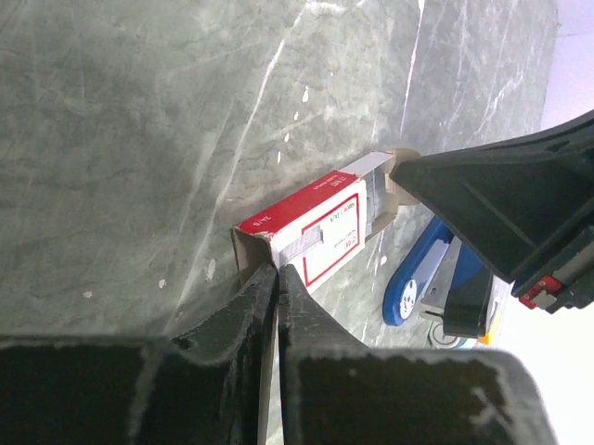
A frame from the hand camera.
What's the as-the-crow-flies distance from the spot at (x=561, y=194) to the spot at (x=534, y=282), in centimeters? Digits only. 4.0
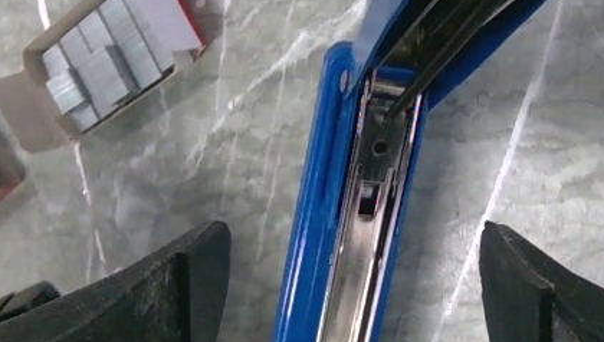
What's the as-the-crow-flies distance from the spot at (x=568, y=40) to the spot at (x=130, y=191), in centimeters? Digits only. 18.3
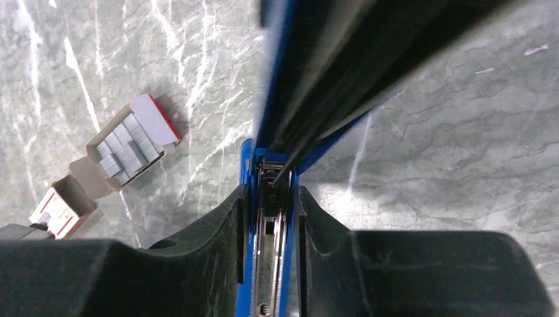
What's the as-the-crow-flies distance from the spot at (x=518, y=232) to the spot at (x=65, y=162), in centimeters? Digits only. 32.2
